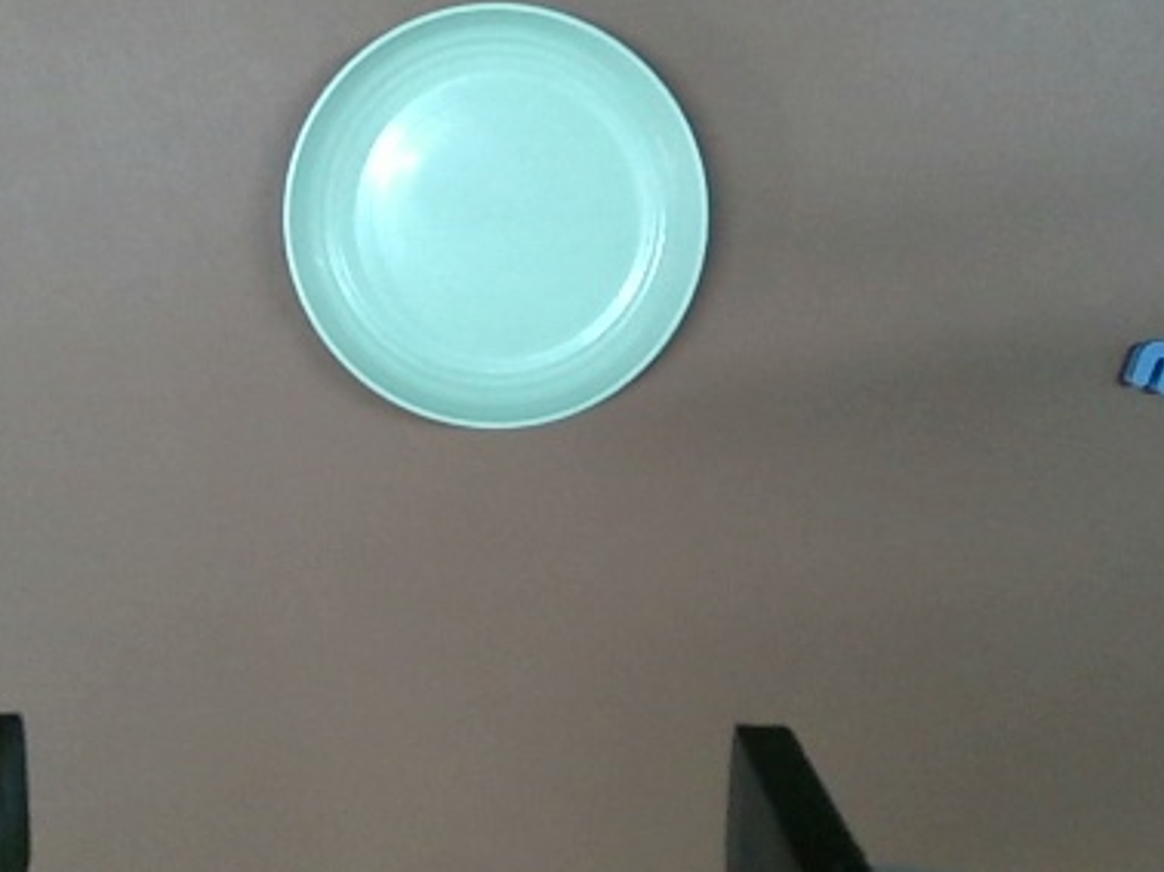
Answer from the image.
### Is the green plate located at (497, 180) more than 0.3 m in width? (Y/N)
N

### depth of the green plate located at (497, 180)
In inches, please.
roughly 22.8 in

